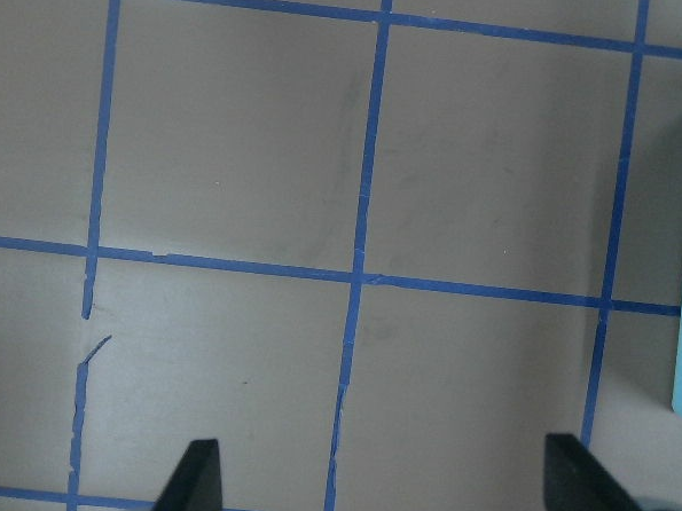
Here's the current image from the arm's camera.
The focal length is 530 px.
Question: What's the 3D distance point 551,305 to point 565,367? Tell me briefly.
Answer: As the crow flies, point 551,305 to point 565,367 is 6.2 cm.

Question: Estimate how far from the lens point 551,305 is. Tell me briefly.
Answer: Point 551,305 appears at a camera distance of 50.9 cm.

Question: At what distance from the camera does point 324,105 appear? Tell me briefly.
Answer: The depth of point 324,105 is 49.1 cm.

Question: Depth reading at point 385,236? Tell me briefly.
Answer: The picture puts point 385,236 at a depth of 50.0 cm.

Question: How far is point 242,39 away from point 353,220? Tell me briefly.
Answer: Straight-line distance, point 242,39 to point 353,220: 19.3 cm.

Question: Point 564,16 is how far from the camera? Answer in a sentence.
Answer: Relative to the camera, point 564,16 sits at a depth of 49.1 cm.

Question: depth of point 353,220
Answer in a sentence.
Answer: The estimated depth of point 353,220 from the camera is 49.9 cm.

